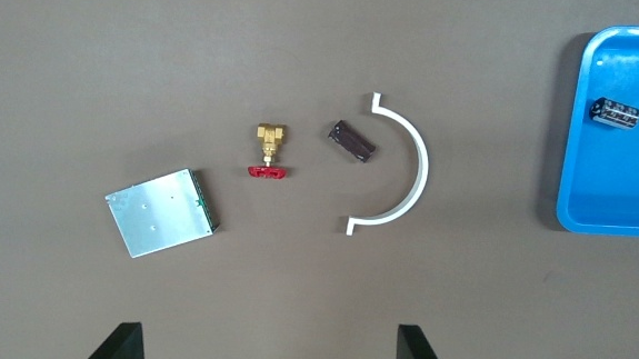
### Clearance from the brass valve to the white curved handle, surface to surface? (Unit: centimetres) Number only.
11.4

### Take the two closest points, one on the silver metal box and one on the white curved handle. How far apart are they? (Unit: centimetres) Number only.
18.5

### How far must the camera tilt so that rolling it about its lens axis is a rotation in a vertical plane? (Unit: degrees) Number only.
78

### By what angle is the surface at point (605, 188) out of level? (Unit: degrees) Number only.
1

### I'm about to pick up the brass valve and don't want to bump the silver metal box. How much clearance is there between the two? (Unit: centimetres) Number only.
9.6

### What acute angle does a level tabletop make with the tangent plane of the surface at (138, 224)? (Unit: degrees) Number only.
1

